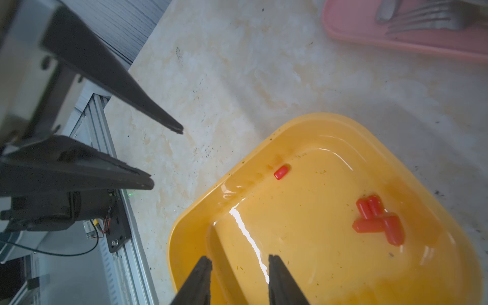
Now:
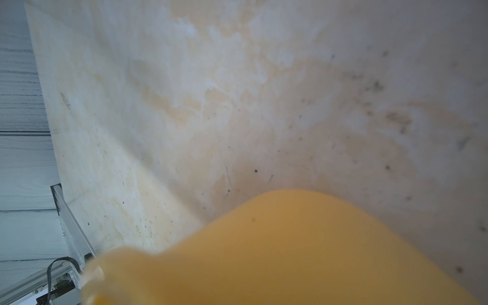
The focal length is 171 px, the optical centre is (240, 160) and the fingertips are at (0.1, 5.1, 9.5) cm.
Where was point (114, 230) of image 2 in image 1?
[165, 147]
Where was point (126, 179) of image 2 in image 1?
[207, 119]
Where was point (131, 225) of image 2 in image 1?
[190, 147]
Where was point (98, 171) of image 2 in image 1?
[179, 105]
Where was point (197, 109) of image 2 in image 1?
[284, 107]
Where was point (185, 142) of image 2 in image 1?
[269, 116]
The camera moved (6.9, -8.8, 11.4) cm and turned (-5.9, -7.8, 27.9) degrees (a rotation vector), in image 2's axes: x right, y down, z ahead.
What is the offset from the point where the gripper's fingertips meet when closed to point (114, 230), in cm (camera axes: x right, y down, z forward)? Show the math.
In image 1: (165, 147)
Lens distortion: small
With the camera's turn undone = (165, 147) rotated by (5.9, 7.8, -27.9) degrees = (189, 161)
Shift in x = 189 - 114 = 75 px
Pixels from centre = 189 - 240 = -51 px
Depth = (focal length * move right - pixels from centre * move ahead) / shift = (171 * 6.9 - (-51) * 11.4) / 75 = (1179.9 - (-581.4)) / 75 = 1761.3 / 75 = 23.5 cm
Right of the camera ≈ -17.4 cm
Down from the camera ≈ 9.0 cm
From the fingertips = (right, down, depth) - fingertips = (-17.4, 9.0, 23.5) - (0.1, 5.1, 9.5) = (-17.5, 3.9, 14.0) cm
Between the fingers? no
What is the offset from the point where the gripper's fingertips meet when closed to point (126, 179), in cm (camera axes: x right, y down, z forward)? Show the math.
In image 1: (207, 119)
Lens distortion: small
With the camera's turn undone = (207, 119) rotated by (5.9, 7.8, -27.9) degrees = (210, 117)
Shift in x = 210 - 126 = 84 px
Pixels from centre = 210 - 240 = -30 px
Depth = (focal length * move right - pixels from centre * move ahead) / shift = (171 * 6.9 - (-30) * 11.4) / 84 = (1179.9 - (-342)) / 84 = 1521.9 / 84 = 18.1 cm
Right of the camera ≈ -12.2 cm
Down from the camera ≈ 1.9 cm
From the fingertips = (right, down, depth) - fingertips = (-12.2, 1.9, 18.1) - (0.1, 5.1, 9.5) = (-12.3, -3.2, 8.6) cm
Between the fingers? no
